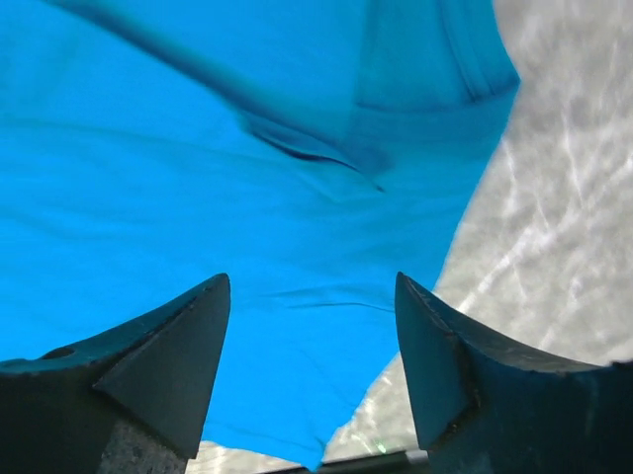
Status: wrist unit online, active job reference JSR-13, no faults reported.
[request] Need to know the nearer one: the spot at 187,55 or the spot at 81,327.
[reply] spot at 187,55
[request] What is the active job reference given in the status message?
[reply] The active job reference is JSR-13.
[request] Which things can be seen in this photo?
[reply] A large blue piece of fabric, a mottled grey surface and two dark gripper fingers are in view.
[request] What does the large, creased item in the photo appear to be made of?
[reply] Fabric
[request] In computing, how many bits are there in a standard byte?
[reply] Eight bits
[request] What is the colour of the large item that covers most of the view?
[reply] Bright blue
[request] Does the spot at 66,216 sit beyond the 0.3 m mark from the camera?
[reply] No.
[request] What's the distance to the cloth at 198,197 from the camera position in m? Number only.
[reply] 0.212
